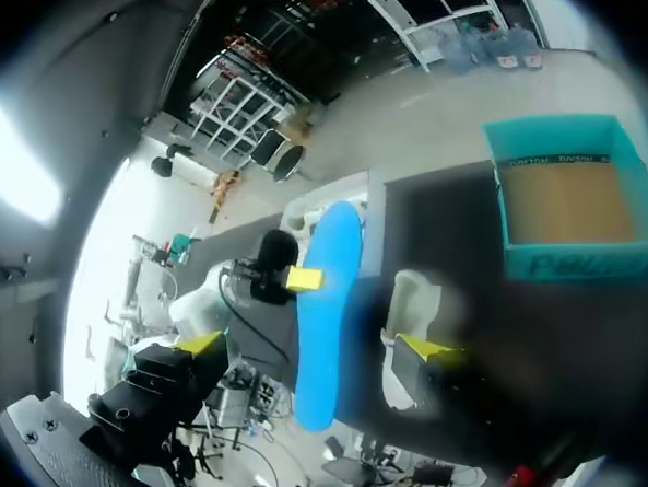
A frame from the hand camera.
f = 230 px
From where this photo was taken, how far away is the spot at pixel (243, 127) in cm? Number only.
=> 371.8
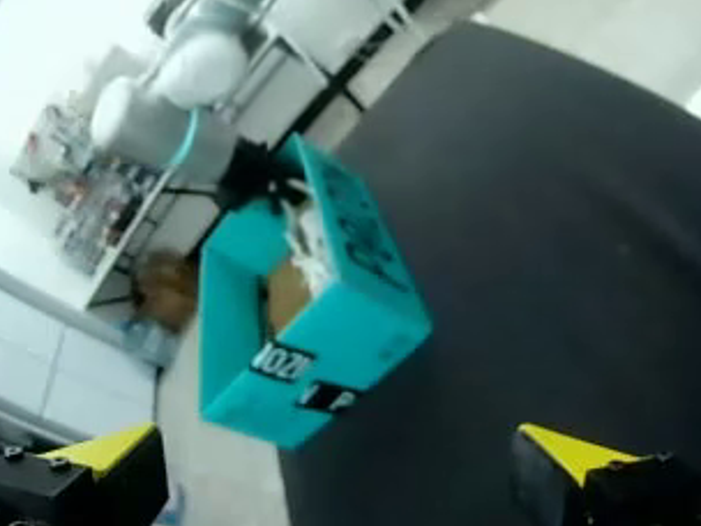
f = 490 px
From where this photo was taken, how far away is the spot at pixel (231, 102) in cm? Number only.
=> 313.0
